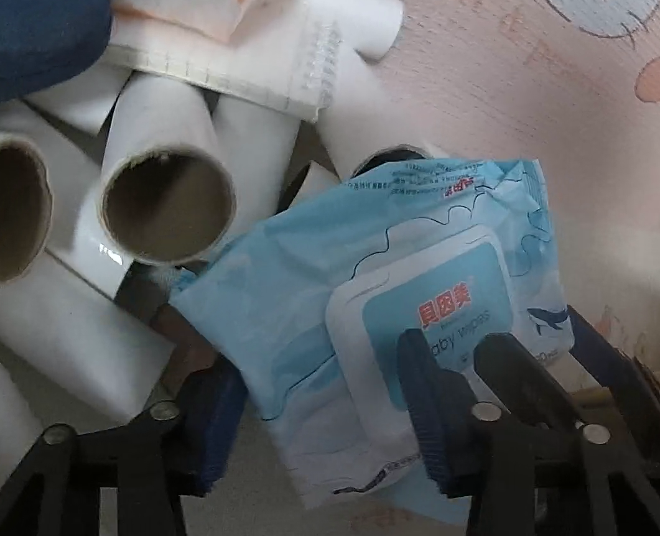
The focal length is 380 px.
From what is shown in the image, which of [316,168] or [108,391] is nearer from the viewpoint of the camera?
[108,391]

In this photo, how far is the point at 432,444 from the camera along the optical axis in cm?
7.8

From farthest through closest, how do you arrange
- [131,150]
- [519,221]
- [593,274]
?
[593,274] → [519,221] → [131,150]

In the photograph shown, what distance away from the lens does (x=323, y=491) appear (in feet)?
0.385

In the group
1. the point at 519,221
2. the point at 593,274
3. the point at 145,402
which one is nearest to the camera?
the point at 145,402

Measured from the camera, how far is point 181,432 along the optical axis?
0.077 m

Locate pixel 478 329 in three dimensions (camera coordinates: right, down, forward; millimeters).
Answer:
(59, 25, 143)

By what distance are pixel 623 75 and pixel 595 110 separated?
51 mm

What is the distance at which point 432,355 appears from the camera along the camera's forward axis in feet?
0.345

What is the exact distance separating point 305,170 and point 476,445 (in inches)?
5.54

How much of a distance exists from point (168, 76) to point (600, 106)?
0.380m

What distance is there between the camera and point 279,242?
110 mm

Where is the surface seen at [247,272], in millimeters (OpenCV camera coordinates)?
(-23, 1, 106)

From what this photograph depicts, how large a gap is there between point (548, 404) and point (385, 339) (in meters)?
0.057

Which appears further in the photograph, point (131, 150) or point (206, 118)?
point (206, 118)

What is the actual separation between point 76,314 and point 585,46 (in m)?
0.396

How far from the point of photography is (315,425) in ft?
0.373

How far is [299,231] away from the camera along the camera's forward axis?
0.112m

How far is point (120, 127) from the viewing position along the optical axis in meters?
0.114

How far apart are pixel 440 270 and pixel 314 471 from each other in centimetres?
8.3

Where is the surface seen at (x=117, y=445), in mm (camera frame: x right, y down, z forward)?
(-46, 40, 68)

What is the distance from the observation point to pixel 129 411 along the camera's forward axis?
0.387 ft

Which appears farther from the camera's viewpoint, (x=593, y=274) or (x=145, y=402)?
(x=593, y=274)
